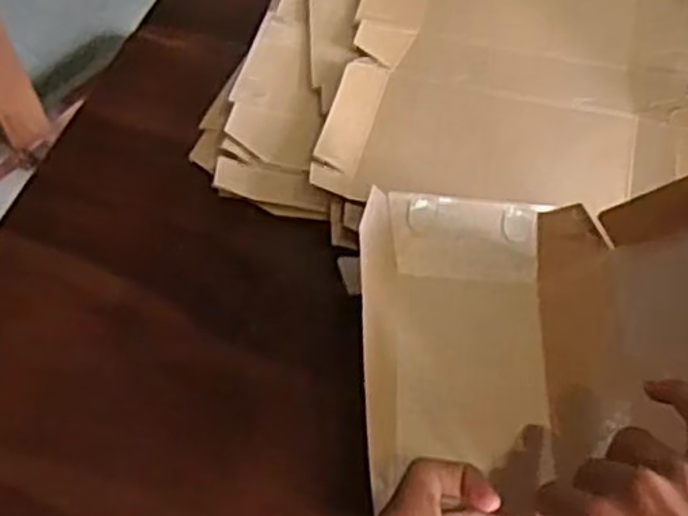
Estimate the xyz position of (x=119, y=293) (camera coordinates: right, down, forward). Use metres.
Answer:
(-0.142, 0.022, 0.533)

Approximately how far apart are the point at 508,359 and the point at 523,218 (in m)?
0.090

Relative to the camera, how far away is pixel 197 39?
0.669 m

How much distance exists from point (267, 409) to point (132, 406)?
8.1cm

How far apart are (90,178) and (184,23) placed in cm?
17.4

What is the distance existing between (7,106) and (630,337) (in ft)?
3.854

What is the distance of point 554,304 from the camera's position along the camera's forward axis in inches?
20.18

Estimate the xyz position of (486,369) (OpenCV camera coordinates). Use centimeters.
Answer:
(8.6, 6.7, 50.4)

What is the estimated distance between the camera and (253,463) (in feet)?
1.585

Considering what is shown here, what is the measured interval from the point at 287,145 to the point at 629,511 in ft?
1.168

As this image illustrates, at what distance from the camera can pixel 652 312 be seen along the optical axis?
466 millimetres

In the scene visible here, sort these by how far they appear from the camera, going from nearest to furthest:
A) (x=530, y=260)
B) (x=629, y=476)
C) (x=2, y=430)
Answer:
(x=629, y=476) → (x=2, y=430) → (x=530, y=260)

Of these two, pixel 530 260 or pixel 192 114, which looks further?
pixel 192 114

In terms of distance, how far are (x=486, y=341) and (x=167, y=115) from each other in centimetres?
29.0

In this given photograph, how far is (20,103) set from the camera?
1386 millimetres

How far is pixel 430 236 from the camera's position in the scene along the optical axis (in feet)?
1.704

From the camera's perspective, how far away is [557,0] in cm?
67.7

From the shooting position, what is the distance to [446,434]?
18.88 inches

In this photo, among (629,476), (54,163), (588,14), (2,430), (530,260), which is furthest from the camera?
(588,14)

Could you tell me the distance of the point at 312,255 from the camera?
0.540 m

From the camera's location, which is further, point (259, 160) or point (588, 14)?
point (588, 14)

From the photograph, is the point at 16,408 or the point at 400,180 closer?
the point at 16,408

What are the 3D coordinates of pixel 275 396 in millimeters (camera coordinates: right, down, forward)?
(-41, 83, 501)
